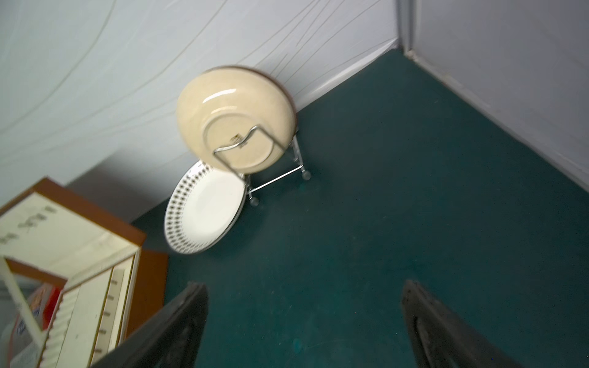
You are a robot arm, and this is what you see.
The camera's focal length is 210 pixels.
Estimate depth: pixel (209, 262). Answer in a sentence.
The estimated depth of pixel (209, 262) from the camera is 39.8 centimeters.
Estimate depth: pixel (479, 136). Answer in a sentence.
The estimated depth of pixel (479, 136) from the camera is 31.0 centimeters.
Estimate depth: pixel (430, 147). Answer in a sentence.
The estimated depth of pixel (430, 147) from the camera is 33.1 centimeters.
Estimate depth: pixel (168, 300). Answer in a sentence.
The estimated depth of pixel (168, 300) from the camera is 40.1 centimeters.
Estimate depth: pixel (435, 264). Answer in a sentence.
The estimated depth of pixel (435, 264) from the camera is 25.9 centimeters.
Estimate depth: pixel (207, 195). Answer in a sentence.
The estimated depth of pixel (207, 195) from the camera is 48.0 centimeters.
